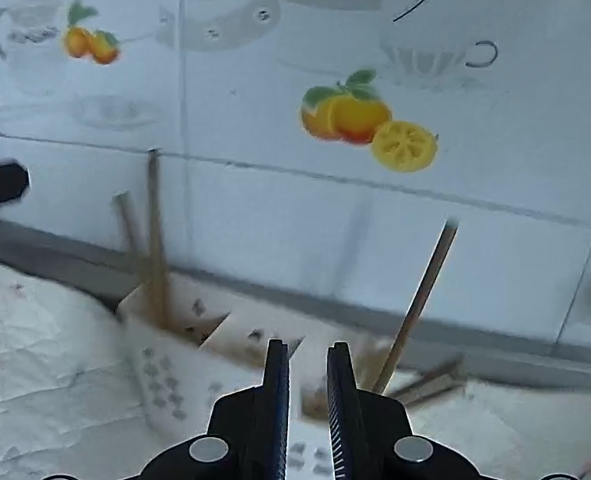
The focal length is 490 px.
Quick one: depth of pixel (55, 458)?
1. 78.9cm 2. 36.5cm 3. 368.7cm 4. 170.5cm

2

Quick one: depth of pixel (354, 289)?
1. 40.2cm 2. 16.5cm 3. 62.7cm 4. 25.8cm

1

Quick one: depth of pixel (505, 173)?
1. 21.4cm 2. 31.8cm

2

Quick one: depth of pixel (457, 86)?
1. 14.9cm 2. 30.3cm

2

